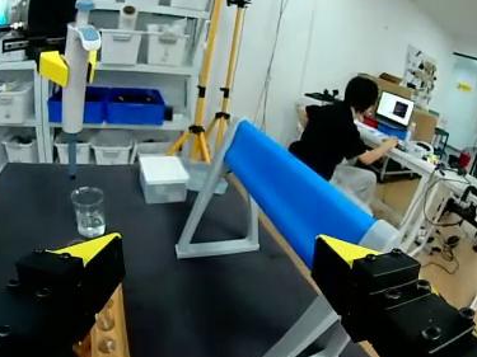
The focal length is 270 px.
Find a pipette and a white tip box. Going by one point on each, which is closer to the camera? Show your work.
Pipette: at (76, 76), depth ≈ 22.5 cm
White tip box: at (165, 178), depth ≈ 61.5 cm
Comparison: 22.5 < 61.5
Answer: pipette
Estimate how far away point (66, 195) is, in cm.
57.3
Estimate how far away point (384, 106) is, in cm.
193.0
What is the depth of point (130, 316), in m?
0.320
